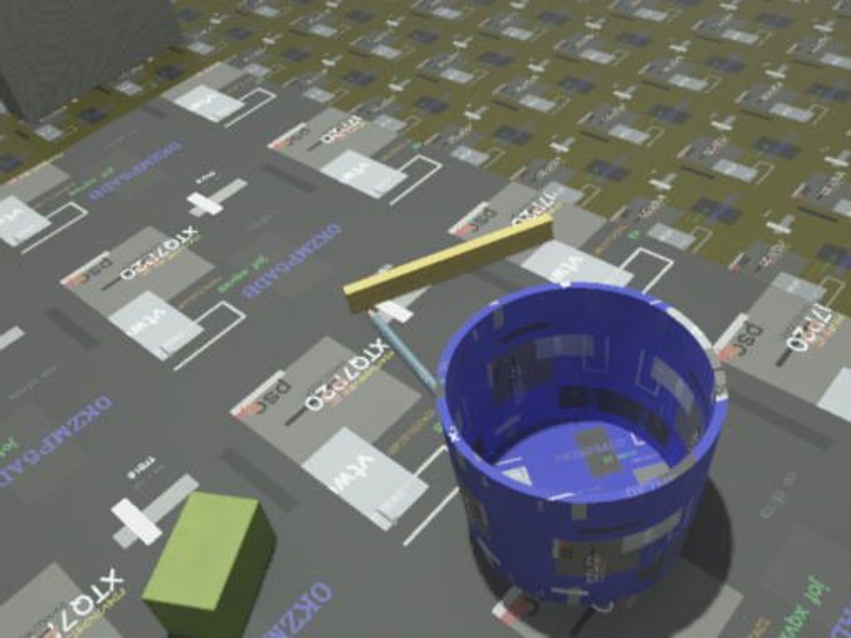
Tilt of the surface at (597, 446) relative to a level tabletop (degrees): 0
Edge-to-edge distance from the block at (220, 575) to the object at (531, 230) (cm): 18.9
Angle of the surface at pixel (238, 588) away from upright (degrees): 0
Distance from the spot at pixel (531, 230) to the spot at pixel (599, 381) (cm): 17.8
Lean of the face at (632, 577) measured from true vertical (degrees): 5
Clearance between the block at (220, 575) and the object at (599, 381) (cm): 11.2
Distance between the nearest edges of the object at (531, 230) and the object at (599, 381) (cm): 15.2
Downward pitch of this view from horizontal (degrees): 45
